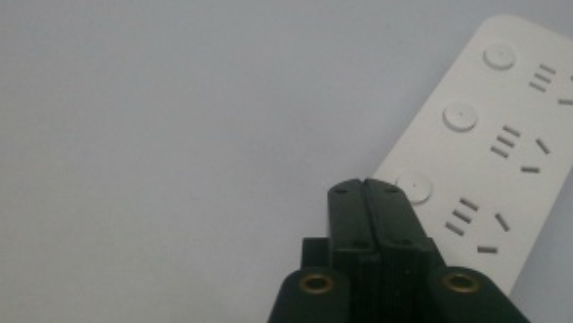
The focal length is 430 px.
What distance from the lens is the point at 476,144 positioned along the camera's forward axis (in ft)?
0.581

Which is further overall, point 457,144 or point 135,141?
point 135,141

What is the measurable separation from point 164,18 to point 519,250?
23.5cm

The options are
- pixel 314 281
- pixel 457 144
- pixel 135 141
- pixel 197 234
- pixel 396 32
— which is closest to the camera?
pixel 314 281

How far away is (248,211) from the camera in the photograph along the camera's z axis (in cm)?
20.3

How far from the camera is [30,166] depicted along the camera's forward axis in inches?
8.75

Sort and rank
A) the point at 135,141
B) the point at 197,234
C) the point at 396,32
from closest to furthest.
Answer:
the point at 197,234 → the point at 135,141 → the point at 396,32

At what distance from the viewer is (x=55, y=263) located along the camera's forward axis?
0.642 ft

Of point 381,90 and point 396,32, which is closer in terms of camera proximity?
point 381,90

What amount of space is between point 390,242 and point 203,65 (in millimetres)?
197

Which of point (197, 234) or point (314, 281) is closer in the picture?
point (314, 281)

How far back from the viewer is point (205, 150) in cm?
22.2

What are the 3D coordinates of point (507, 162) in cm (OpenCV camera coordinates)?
(9.3, 0.0, 17.2)

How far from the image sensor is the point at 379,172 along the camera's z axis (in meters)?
0.174

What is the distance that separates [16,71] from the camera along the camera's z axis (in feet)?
0.837

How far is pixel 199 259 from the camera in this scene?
193mm

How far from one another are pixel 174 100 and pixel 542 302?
0.681 feet

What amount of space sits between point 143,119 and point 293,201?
0.094 m

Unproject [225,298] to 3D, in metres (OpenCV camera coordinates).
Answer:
(-0.027, 0.060, 0.183)

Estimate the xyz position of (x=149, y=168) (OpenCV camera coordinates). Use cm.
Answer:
(-6.9, 0.4, 21.8)

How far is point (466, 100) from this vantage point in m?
0.189

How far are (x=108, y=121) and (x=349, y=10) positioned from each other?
0.513 feet

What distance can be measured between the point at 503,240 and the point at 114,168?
18.3cm
